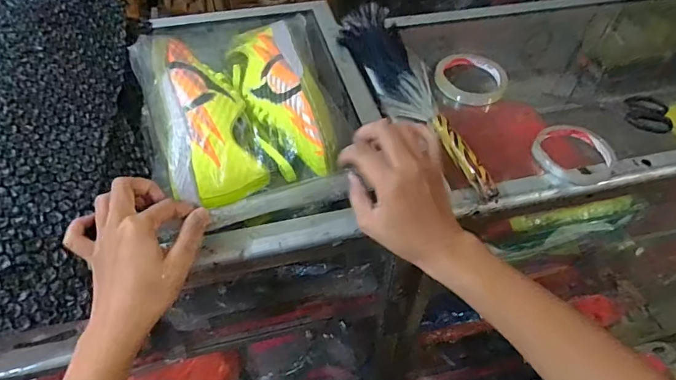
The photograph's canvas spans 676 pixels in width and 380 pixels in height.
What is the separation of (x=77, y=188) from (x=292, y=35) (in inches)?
10.97

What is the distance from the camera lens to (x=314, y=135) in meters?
0.433

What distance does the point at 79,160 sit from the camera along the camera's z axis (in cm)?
44.1

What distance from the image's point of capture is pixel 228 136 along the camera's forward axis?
434 millimetres

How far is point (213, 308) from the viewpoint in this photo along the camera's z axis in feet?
1.689

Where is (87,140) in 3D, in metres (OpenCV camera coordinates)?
(-0.251, -0.050, 0.461)

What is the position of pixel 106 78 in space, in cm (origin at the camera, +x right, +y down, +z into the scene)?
(-26.6, -12.8, 53.1)

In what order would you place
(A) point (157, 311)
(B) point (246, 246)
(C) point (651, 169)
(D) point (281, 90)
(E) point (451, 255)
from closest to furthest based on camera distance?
(A) point (157, 311) < (E) point (451, 255) < (B) point (246, 246) < (D) point (281, 90) < (C) point (651, 169)

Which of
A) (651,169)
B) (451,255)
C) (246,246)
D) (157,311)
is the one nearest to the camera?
(157,311)

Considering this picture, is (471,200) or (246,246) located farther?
(471,200)

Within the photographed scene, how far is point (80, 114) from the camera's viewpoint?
1.594 feet

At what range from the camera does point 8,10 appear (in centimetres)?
58.4

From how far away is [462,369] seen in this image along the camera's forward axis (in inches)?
46.68

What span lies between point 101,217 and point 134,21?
398 mm

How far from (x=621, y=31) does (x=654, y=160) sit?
7.187 feet

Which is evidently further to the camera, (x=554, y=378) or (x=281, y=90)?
(x=281, y=90)

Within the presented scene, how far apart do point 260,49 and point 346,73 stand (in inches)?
5.18

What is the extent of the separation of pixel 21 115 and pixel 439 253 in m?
0.428

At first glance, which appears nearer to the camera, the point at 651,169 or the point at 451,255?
the point at 451,255

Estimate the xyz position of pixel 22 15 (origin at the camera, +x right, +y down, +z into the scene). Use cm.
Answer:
(-39.4, -21.8, 57.6)

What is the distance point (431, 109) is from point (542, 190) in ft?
0.508

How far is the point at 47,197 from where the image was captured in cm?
40.4

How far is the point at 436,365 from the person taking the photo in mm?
1218
